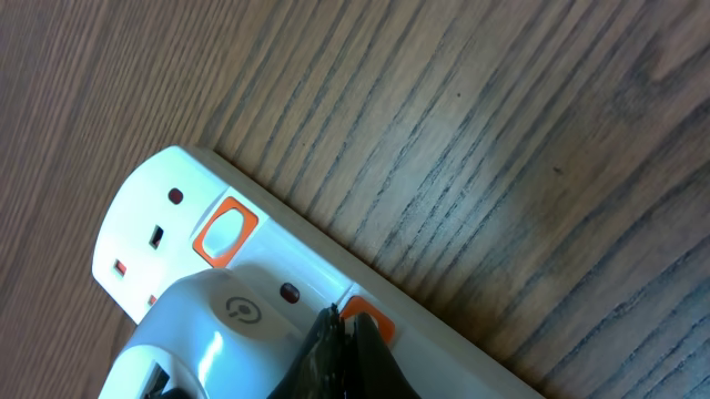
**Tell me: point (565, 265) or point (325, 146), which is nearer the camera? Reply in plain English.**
Point (565, 265), it seems.

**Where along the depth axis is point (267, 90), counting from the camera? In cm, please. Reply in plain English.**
Somewhere near 13.7cm.

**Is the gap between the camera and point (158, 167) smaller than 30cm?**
yep

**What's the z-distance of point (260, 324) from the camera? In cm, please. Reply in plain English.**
9.1cm.

